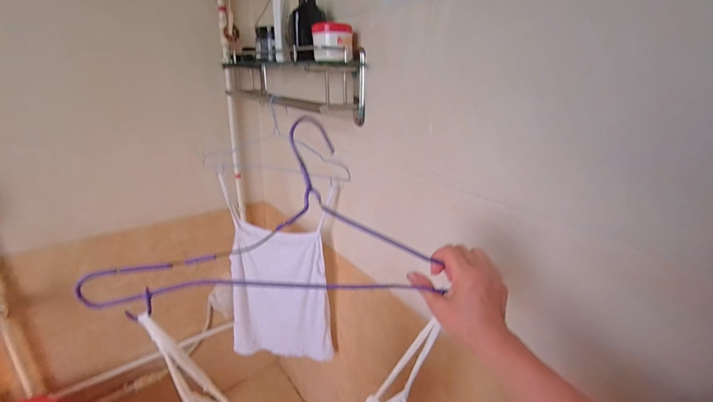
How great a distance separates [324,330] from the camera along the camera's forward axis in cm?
99.1

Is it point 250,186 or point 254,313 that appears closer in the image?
point 254,313

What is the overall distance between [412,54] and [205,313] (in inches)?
47.53

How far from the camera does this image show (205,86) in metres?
1.156

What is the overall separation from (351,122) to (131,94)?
78.1cm

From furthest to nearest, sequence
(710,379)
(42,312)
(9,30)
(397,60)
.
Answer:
(42,312) > (9,30) > (397,60) > (710,379)

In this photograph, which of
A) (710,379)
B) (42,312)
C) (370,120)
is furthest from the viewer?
(42,312)

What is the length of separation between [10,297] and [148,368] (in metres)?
0.479

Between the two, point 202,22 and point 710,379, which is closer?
point 710,379

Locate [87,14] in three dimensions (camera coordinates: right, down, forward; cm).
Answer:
(-75.6, -52.3, 92.9)

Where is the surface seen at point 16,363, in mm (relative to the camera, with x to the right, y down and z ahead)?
(-954, 454, 925)

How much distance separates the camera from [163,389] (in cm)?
117.9

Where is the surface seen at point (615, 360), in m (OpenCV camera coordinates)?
(0.359, 0.221, 0.458)

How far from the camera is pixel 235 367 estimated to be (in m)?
1.549

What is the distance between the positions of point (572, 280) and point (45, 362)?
1.403m

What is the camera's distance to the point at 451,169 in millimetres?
575

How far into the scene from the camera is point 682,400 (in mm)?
406

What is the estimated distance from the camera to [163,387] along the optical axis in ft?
3.878

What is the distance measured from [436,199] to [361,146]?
23.3 cm

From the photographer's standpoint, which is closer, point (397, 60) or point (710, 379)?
point (710, 379)

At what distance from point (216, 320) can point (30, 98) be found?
0.917 m

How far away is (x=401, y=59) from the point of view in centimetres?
61.9

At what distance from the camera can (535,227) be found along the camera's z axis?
493 mm
